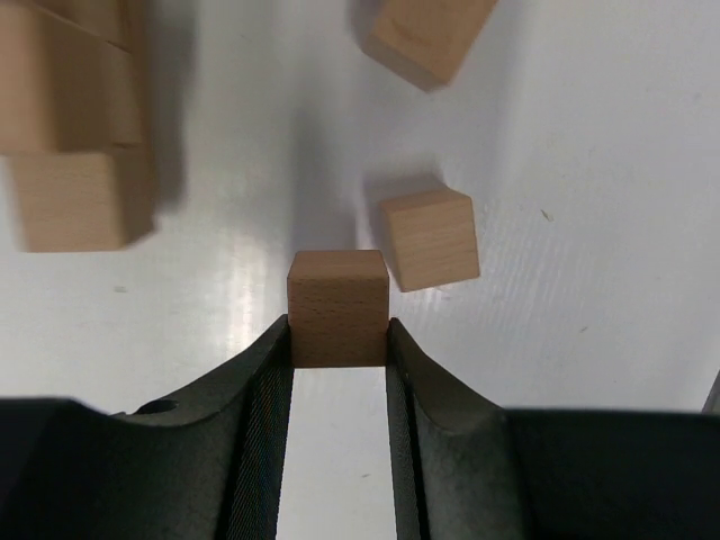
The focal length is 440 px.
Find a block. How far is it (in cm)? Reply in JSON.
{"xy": [339, 289], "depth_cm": 13.2}
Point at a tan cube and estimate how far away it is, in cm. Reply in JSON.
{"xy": [81, 201], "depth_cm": 12.7}
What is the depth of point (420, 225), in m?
0.151
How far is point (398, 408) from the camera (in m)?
0.092
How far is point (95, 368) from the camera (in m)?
0.190
